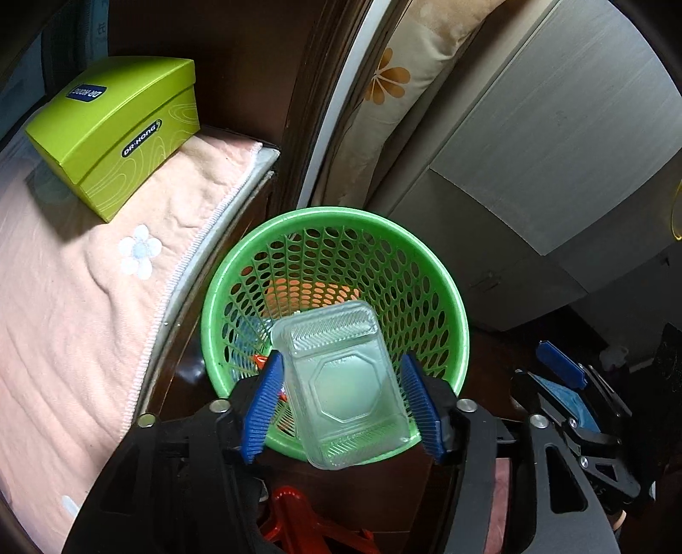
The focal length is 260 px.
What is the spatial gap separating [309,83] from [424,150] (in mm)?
370

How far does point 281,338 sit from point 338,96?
1.640ft

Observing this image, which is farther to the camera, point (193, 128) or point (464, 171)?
point (464, 171)

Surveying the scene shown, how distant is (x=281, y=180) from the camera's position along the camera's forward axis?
30.0cm

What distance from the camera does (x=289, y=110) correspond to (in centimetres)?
20.4

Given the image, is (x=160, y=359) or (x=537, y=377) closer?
(x=537, y=377)

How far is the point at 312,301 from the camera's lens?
1.480ft

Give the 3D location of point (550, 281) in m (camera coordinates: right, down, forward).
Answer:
(0.612, -0.025, 0.581)

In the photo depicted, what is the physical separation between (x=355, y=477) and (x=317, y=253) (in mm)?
681

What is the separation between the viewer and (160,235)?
0.170m

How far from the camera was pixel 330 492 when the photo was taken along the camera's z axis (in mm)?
599

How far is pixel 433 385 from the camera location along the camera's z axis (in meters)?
0.090

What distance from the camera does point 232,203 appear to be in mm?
205

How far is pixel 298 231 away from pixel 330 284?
137mm

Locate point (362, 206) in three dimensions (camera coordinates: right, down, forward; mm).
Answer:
(77, -287, 866)

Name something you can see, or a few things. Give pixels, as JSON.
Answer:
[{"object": "lime-green box", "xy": [115, 127]}, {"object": "pink flowered cloth", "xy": [63, 306]}]

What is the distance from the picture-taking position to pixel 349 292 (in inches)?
16.48

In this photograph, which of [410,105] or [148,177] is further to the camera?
[410,105]
